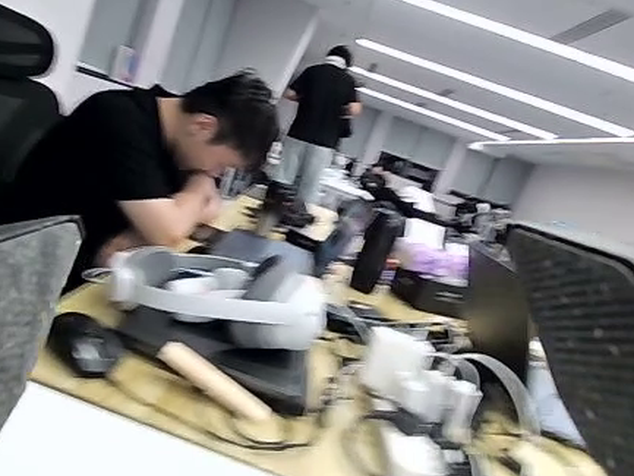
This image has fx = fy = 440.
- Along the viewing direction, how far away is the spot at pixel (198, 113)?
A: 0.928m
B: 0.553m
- A: 0.928m
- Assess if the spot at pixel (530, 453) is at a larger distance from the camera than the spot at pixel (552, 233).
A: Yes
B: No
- A: Yes
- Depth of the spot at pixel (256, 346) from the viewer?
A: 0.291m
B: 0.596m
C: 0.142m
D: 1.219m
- B: 0.596m
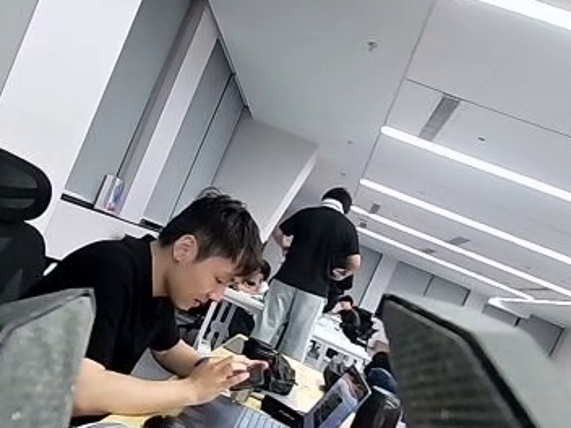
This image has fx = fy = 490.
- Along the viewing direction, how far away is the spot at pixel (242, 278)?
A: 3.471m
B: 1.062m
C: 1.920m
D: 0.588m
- B: 1.062m
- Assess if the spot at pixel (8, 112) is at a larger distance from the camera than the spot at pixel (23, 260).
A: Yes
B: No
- A: Yes
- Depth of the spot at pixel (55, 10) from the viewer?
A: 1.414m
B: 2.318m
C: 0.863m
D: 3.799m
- A: 1.414m
